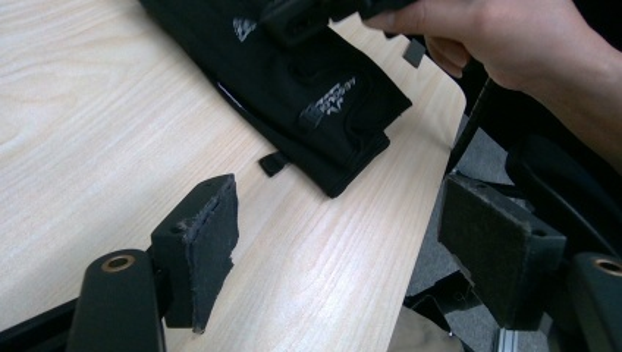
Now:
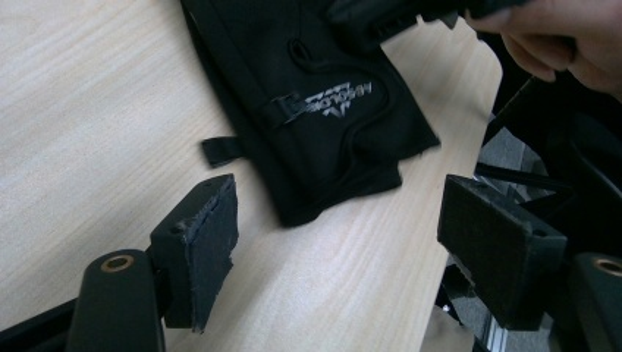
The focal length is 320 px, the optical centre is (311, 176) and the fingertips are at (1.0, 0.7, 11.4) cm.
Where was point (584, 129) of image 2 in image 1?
[536, 148]
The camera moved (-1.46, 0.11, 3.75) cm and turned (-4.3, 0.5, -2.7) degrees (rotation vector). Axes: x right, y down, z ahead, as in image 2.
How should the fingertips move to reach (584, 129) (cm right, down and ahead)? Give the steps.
Same point in image 1: (536, 148)
Lens distortion: small
Without the rotation = (536, 148) rotated by (4.3, -0.5, 2.7) degrees = (535, 134)
Shift in x = 535 - 584 = -49 px
Pixels from centre = 535 - 311 = 224 px
Depth = (focal length · move right - pixels from centre · move ahead) / shift = (320 · (-1.46) - 224 · 3.75) / (-49) = (-467.2 - 840) / (-49) = -1307.2 / (-49) = 26.7 cm
Right of the camera ≈ 23.1 cm
Down from the camera ≈ -3.9 cm
From the fingertips = (right, down, depth) - fingertips = (23.1, -3.9, 26.7) - (1.0, 0.7, 11.4) = (22.1, -4.6, 15.3) cm
Would the fingertips close on that exact spot? no
